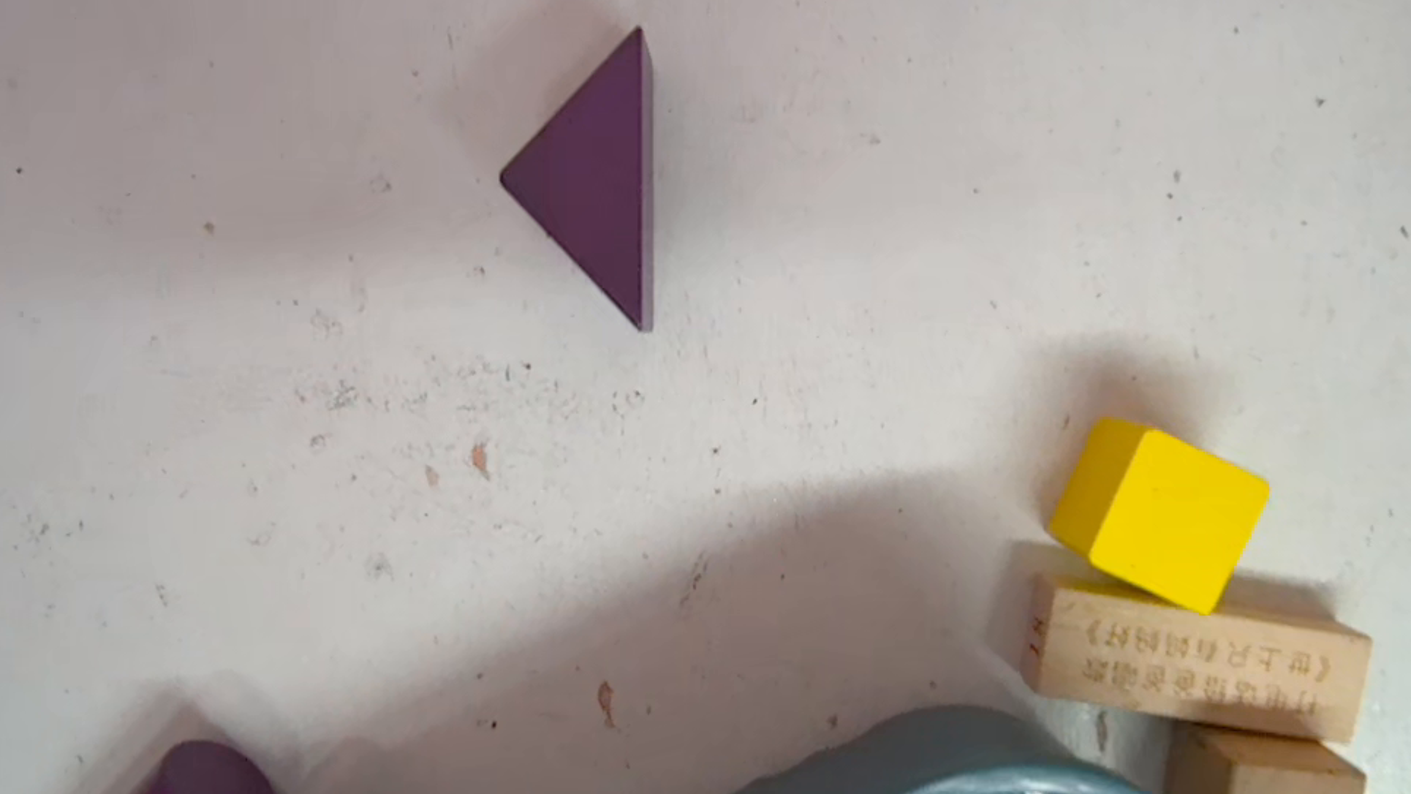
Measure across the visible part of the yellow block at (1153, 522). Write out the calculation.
Physical span ~ 3.0 cm
Endpoints: (1126, 581), (1190, 445)
Span in pixels = sqrt((1190 - 1126)**2 + (581 - 445)**2) = 150 px
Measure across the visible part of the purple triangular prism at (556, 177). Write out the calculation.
Physical span ~ 3.0 cm
Endpoints: (502, 177), (648, 178)
Span in pixels = sqrt((648 - 502)**2 + (178 - 177)**2) = 146 px
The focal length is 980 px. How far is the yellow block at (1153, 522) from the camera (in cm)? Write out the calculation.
Depth = focal length * physical span / span in pixels = 980 * 3.0 / 150 = 19.6 cm
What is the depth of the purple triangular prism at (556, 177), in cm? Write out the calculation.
Depth = focal length * physical span / span in pixels = 980 * 3.0 / 146 = 20.1 cm
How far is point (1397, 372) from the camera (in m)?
0.23
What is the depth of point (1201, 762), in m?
0.23
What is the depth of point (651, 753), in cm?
24.2
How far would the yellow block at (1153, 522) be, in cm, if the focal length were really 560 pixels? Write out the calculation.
Depth = focal length * physical span / span in pixels = 560 * 3.0 / 150 = 11.2 cm
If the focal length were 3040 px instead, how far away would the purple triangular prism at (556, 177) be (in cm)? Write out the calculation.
Depth = focal length * physical span / span in pixels = 3040 * 3.0 / 146 = 62.5 cm
